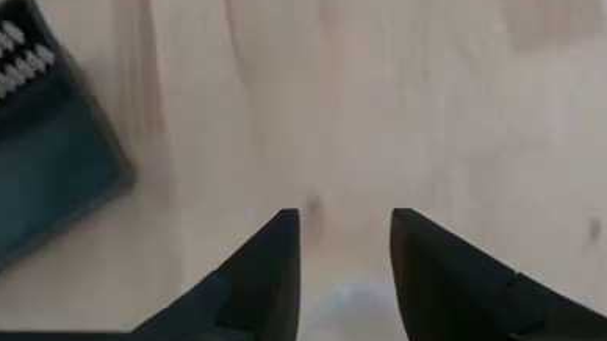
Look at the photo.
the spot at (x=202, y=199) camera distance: 0.262 m
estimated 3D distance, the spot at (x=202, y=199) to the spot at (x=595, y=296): 0.188 m
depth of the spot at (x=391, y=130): 0.251 m
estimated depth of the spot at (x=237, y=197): 0.259 m
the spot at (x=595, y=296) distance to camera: 0.226 m
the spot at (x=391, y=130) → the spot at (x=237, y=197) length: 0.085 m
